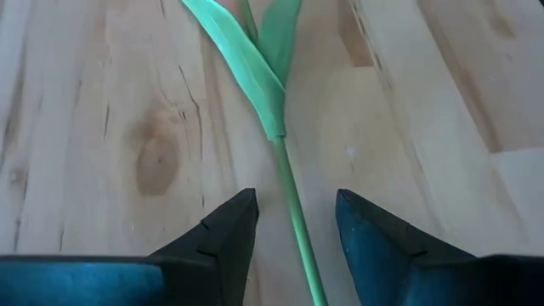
1. In this picture, how far from the camera is the point at (328, 249)? Reply in plain English.
That's 10.3 centimetres.
2. Which one is more distant from the lens: the point at (484, 61) or the point at (152, 96)? Reply in plain English.
I'd go with the point at (484, 61).
3. For the point at (290, 116) and the point at (257, 260), whose distance to the camera is larger? Reply in plain English.
The point at (290, 116) is the farther one.
4. Measure how far the point at (328, 249) and the point at (184, 201) are from each other. Reply in plain English.
Best guess: 5.7 centimetres.
5. How far are the point at (290, 116) and the point at (484, 61) from each other? Reply in plain English.
11.8 centimetres or so.
6. farther from camera: the point at (432, 147) or the point at (184, 201)? Reply in plain English.
The point at (432, 147) is more distant.
7. How far apart, point to point, are the point at (432, 147) and the point at (152, 96)? Reply in plain English.
The distance is about 12.5 centimetres.
